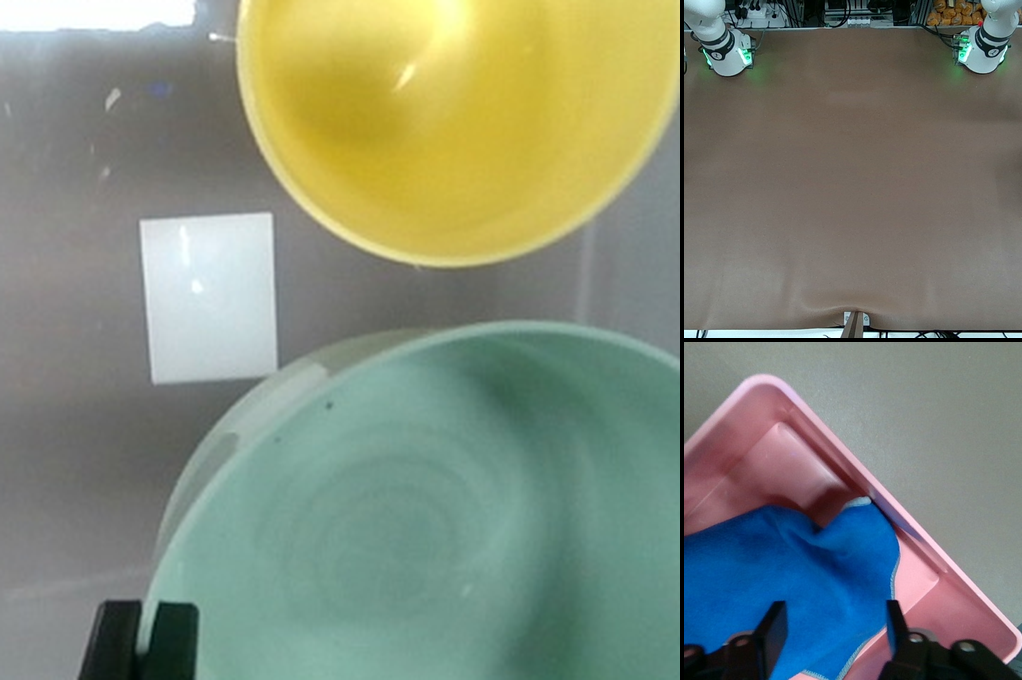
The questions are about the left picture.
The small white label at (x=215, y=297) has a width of 4 centimeters.
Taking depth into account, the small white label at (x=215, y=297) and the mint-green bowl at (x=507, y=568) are 10 centimeters apart.
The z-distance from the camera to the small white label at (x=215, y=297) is 25 centimeters.
